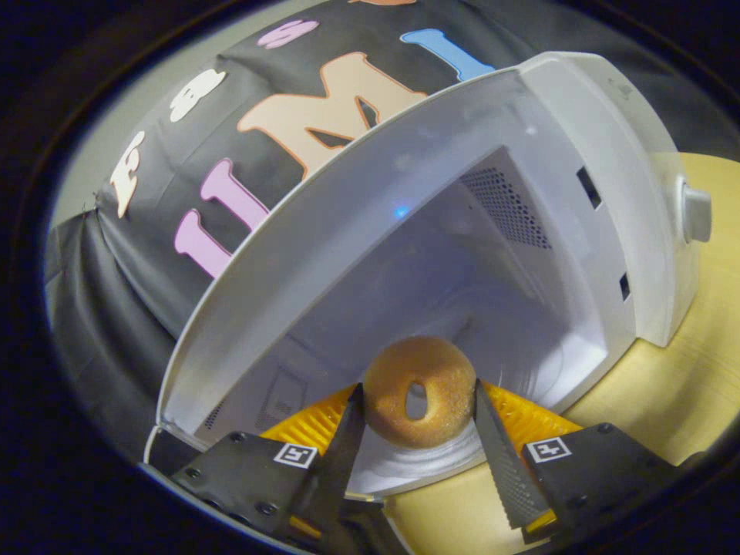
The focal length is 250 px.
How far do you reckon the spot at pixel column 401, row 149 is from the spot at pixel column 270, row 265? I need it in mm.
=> 59
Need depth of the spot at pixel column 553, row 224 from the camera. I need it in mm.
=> 88
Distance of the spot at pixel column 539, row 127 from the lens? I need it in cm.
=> 6.5
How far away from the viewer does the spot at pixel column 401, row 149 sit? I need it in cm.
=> 6.8
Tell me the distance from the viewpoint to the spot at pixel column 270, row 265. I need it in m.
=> 0.076
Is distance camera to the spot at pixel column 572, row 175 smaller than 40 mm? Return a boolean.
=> False
